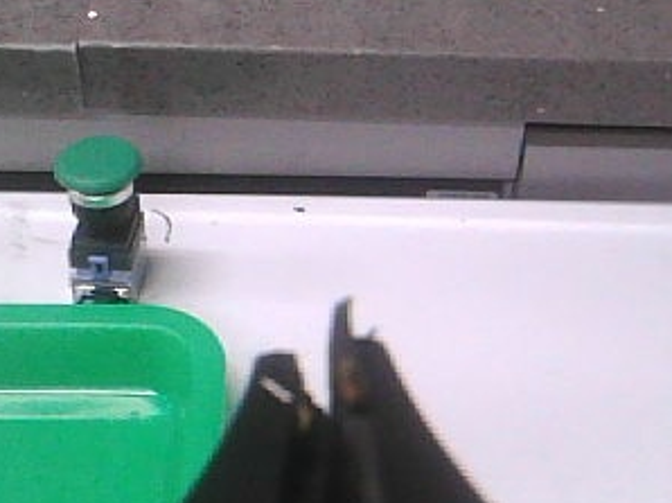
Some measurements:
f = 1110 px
1. I need the actual distance from the spot at (407, 440) to the spot at (21, 219), not the on-screen one. Answer in a sentence.
As the crow flies, the spot at (407, 440) to the spot at (21, 219) is 0.503 m.
2. Camera distance of the spot at (571, 395)? Answer in a sentence.
From the lens, the spot at (571, 395) is about 0.495 m away.
3. ok so the spot at (407, 440) and the spot at (21, 219), which one is further away from the camera in this shot
Answer in a sentence.
Comparing the spot at (407, 440) with the spot at (21, 219), the object at greater depth is the spot at (21, 219).
4. Depth of the spot at (524, 249) from the viewer? Answer in a sentence.
Measured from the camera, the spot at (524, 249) is 0.566 m away.
5. Estimate the camera's range to the spot at (666, 140). Answer in a sentence.
The spot at (666, 140) is at a depth of 0.581 m.
6. I'd like the distance from the camera to the spot at (251, 149). Answer in a sentence.
The estimated depth of the spot at (251, 149) from the camera is 0.580 m.
